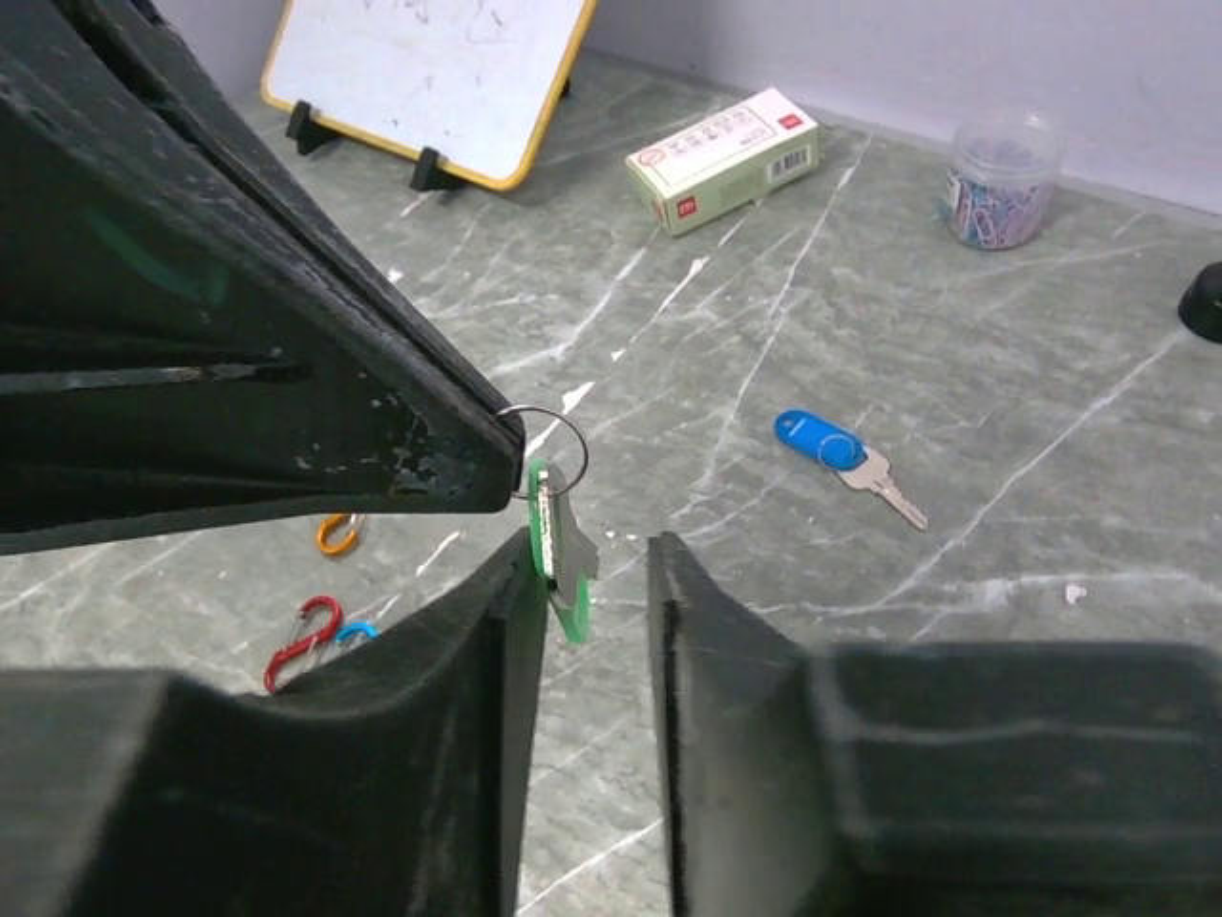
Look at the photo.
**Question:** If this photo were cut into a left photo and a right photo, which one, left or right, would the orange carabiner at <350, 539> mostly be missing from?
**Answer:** Right.

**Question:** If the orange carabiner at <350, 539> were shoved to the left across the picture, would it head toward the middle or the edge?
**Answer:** The edge.

